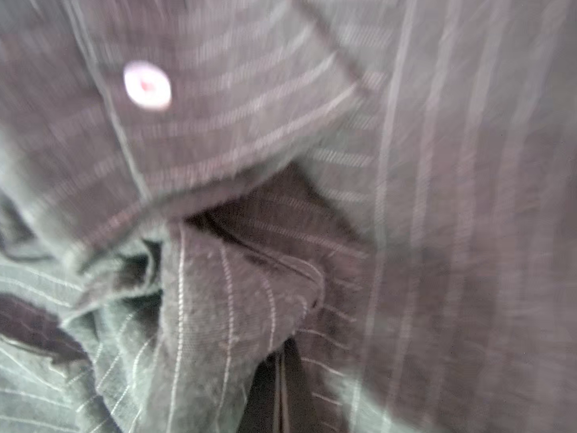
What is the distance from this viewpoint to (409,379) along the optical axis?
0.101m

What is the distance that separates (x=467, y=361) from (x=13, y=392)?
0.221m

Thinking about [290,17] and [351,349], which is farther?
[351,349]

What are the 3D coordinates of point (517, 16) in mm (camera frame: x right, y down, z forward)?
(65, -53, 75)

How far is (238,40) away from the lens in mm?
86

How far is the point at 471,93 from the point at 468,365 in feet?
0.273

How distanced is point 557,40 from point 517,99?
0.017 meters

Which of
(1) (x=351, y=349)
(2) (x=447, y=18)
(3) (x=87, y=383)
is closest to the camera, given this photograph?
(2) (x=447, y=18)

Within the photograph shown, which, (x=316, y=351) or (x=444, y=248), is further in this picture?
(x=316, y=351)

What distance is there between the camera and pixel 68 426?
0.462 feet

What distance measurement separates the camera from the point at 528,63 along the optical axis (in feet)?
0.250

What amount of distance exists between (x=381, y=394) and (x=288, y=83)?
0.109 meters

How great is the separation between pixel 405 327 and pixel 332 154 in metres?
0.064

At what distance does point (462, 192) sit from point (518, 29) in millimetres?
45

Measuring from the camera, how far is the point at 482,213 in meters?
0.085

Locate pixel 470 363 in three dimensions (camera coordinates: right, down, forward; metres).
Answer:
(0.061, 0.046, 0.095)

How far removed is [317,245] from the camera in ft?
0.347

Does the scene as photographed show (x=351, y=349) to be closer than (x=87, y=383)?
Yes

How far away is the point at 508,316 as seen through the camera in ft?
0.288

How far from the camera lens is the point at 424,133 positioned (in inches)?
3.33

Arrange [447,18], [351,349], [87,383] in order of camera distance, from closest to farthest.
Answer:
[447,18], [351,349], [87,383]

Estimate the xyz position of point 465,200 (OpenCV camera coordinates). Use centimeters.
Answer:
(5.5, -0.5, 8.5)

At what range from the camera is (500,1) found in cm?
7.5
